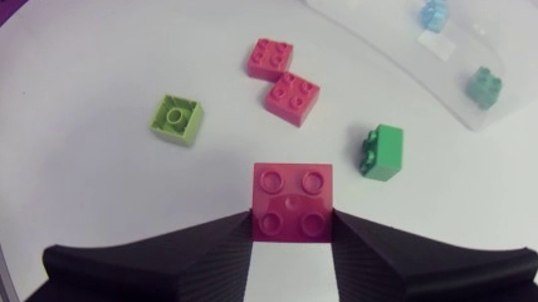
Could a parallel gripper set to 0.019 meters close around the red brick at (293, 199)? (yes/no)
no
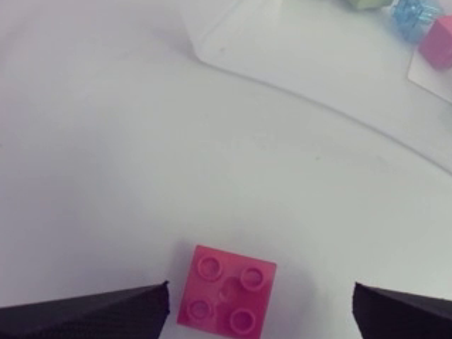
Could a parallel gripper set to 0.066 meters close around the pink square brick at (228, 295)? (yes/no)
yes
